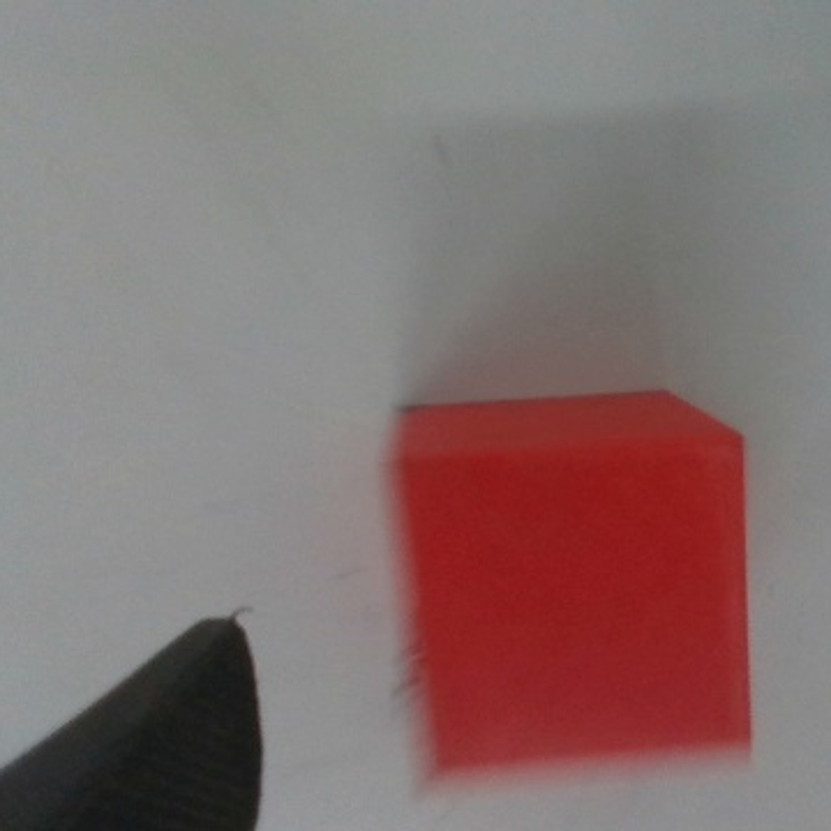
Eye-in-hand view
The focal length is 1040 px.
How much must you move, and which ways, to put your fingers on the red cube in inches? Answer: 0.0 inches left, 0.1 inches up and 1.5 inches forward
